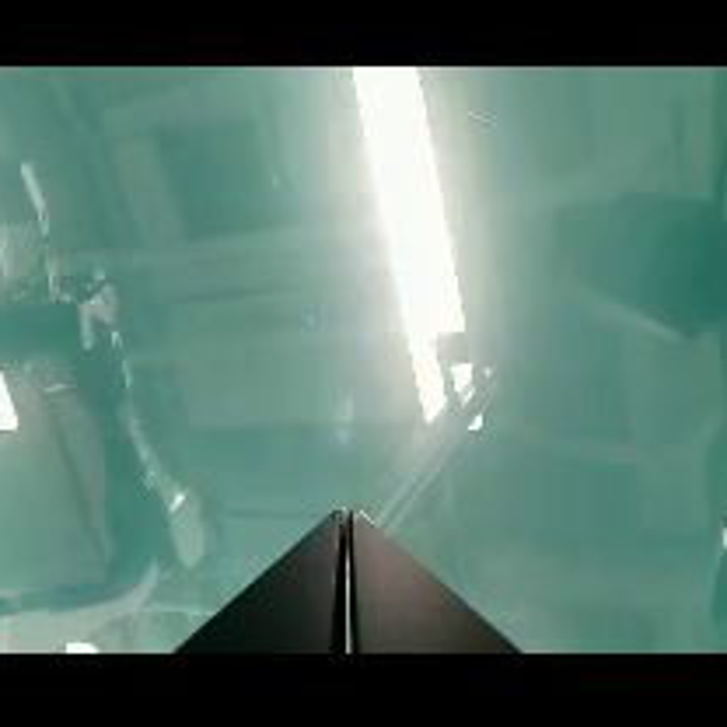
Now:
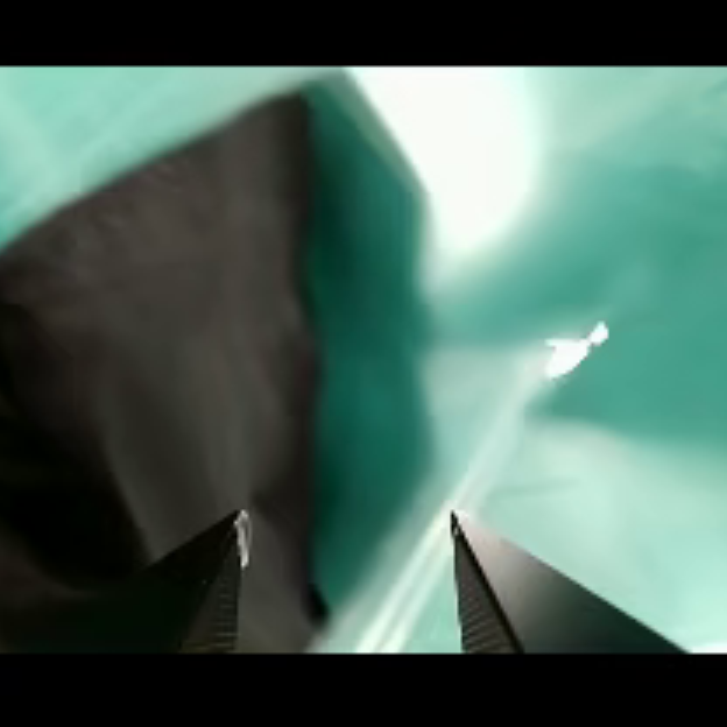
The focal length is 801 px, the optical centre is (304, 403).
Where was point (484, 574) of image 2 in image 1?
on the gripper
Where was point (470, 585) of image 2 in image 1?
on the gripper
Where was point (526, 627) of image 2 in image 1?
on the gripper
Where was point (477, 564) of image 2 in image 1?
on the gripper
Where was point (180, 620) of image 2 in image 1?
on the gripper
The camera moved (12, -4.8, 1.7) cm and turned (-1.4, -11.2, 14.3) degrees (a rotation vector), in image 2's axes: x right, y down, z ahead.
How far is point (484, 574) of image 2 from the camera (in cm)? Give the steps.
Match in image 1: it moves with the camera, so can't triangulate
Depth by eye: about 13.5 cm
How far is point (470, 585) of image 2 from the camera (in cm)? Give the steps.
Match in image 1: it moves with the camera, so can't triangulate
Depth by eye: about 14.6 cm
